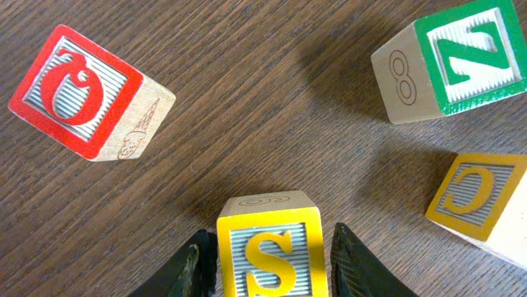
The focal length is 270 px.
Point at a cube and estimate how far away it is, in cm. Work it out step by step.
Pixel: (269, 226)
Edges: (219, 252), (322, 242)
Size in the image = √((322 − 219)² + (252 − 242)²) = 103 px
Physical size ≈ 3.0 cm
Depth = focal length × physical size / size in the image = 270 × 3.0 / 103 = 7.9 cm
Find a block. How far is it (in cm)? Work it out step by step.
Pixel: (86, 99)
Edges: (64, 144), (118, 58)
Size in the image = √((118 − 64)² + (144 − 58)²) = 102 px
Physical size ≈ 2.9 cm
Depth = focal length × physical size / size in the image = 270 × 2.9 / 102 = 7.7 cm
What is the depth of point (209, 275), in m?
0.091
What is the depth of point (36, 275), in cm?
10.8
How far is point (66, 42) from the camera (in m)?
0.077
